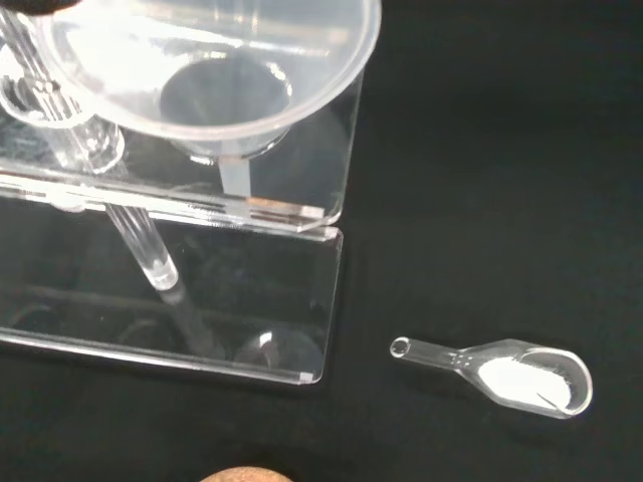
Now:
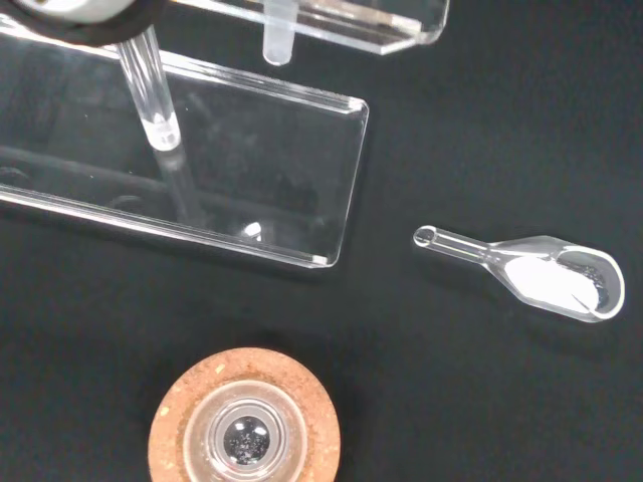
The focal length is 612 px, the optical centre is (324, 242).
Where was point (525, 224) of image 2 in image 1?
[495, 327]
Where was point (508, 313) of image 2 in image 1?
[486, 414]
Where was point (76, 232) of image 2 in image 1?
[90, 369]
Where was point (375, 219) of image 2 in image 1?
[355, 334]
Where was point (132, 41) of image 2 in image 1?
[125, 212]
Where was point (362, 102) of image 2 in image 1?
[336, 230]
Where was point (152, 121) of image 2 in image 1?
[151, 267]
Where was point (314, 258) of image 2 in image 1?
[302, 375]
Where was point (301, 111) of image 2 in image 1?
[284, 242]
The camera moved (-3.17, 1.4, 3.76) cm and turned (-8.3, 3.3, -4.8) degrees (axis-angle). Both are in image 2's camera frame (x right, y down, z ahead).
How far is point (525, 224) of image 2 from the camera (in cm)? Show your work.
Match in image 1: (495, 327)
Lens distortion: small
With the camera's turn undone = (495, 327) rotated by (8.3, -3.3, 4.8) degrees = (452, 249)
Shift in x = 452 - 525 = -73 px
Pixels from centre = 452 - 324 = 128 px
Depth = (focal length * move right - pixels from centre * move ahead) / shift = (612 * (-3.17) - 128 * 3.76) / (-73) = (-1940.04 - 481.28) / (-73) = -2421.32 / (-73) = 33.2 cm
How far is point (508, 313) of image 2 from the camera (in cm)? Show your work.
Match in image 1: (486, 414)
Lens distortion: small
With the camera's turn undone = (486, 414) rotated by (8.3, -3.3, 4.8) degrees = (434, 331)
Shift in x = 434 - 508 = -74 px
Pixels from centre = 434 - 324 = 110 px
Depth = (focal length * move right - pixels from centre * move ahead) / shift = (612 * (-3.17) - 110 * 3.76) / (-74) = (-1940.04 - 413.6) / (-74) = -2353.64 / (-74) = 31.8 cm
